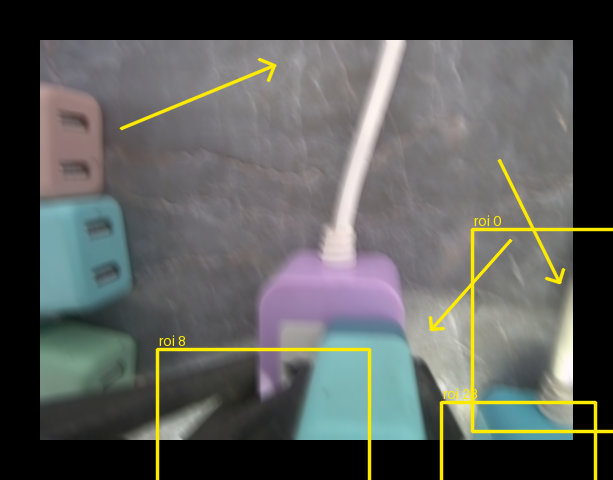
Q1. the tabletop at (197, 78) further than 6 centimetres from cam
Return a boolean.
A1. True

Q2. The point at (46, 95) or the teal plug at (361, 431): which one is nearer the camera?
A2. teal plug at (361, 431)

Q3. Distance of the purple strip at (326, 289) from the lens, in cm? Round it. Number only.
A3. 10

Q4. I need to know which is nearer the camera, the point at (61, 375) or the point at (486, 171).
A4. point at (486, 171)

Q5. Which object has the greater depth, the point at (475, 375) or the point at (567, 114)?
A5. point at (475, 375)

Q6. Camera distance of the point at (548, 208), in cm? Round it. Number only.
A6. 11

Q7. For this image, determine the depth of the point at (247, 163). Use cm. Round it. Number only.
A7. 14

